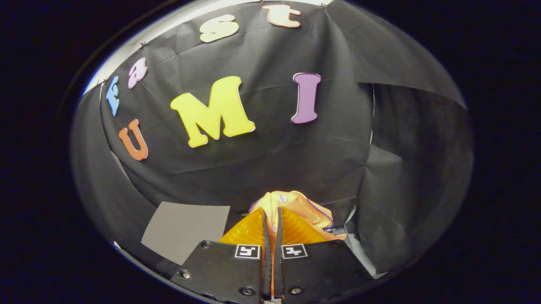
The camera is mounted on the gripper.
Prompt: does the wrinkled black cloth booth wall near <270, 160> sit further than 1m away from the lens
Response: Nope.

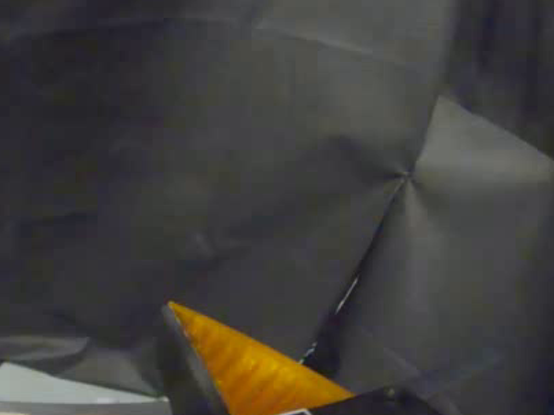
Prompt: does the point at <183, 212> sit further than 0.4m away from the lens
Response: Yep.

